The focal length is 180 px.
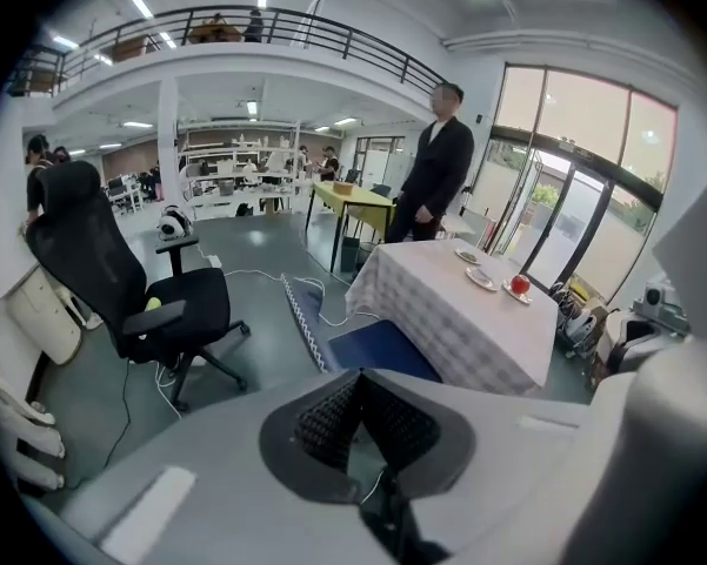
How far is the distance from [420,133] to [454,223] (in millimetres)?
3133

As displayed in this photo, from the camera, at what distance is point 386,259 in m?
0.675

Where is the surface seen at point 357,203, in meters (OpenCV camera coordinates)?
(0.028, -0.680, 1.453)

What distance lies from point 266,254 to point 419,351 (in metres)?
1.882

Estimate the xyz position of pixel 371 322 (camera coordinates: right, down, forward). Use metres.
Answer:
(0.136, 0.311, 1.353)

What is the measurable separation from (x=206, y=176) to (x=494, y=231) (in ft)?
18.064

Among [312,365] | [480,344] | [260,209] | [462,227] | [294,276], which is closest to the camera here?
[480,344]

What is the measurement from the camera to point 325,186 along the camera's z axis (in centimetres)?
190.7

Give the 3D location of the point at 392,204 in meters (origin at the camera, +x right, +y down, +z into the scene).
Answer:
(0.379, -0.766, 1.639)

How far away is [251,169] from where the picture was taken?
2505 mm

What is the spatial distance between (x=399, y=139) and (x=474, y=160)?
2620 mm

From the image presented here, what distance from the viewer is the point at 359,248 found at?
5.712 ft

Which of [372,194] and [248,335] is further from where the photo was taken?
[372,194]

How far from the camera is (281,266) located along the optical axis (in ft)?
5.865

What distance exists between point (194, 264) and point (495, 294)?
2.489 meters

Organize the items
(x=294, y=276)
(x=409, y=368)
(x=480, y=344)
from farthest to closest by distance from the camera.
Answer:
(x=294, y=276) → (x=409, y=368) → (x=480, y=344)

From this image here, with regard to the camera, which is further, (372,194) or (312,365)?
(372,194)

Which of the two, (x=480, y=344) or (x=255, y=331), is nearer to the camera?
(x=480, y=344)

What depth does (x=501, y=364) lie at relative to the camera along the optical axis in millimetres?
349

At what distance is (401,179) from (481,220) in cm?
237.1

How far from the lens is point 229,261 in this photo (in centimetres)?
171.7

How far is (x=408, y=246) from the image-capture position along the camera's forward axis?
2.482ft

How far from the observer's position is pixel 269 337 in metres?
1.103
